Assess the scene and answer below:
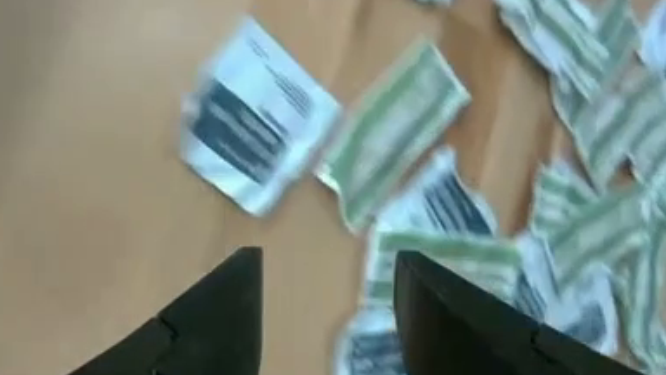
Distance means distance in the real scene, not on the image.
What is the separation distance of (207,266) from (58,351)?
5.4 cm

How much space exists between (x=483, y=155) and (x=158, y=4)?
0.522 feet

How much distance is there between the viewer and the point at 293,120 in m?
0.212

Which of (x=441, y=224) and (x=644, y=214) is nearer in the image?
(x=441, y=224)

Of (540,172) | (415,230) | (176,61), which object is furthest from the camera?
(540,172)

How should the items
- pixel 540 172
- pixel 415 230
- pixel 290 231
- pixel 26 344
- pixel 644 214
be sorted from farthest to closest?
1. pixel 644 214
2. pixel 540 172
3. pixel 415 230
4. pixel 290 231
5. pixel 26 344

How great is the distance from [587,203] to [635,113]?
67mm

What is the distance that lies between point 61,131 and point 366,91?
0.118 m

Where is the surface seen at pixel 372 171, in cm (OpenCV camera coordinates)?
(1.5, -0.7, 23.2)

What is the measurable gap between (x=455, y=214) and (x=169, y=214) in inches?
5.14

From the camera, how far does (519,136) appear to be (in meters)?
0.280

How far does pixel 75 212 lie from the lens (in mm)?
169

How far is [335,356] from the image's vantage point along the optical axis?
22.3cm

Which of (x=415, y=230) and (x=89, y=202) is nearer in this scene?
(x=89, y=202)

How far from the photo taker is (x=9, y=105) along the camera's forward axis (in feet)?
0.520

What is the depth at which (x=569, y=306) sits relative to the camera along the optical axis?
0.301 meters

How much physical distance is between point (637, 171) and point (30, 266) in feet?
1.034

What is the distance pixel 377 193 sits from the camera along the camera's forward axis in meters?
0.233

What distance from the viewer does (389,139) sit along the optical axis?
237 mm

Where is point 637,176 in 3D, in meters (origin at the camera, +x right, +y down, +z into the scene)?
(0.172, -0.006, 0.332)

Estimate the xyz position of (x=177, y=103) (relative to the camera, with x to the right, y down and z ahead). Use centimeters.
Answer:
(-5.3, -2.9, 18.7)

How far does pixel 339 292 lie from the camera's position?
0.734 feet

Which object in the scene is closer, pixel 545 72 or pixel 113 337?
pixel 113 337
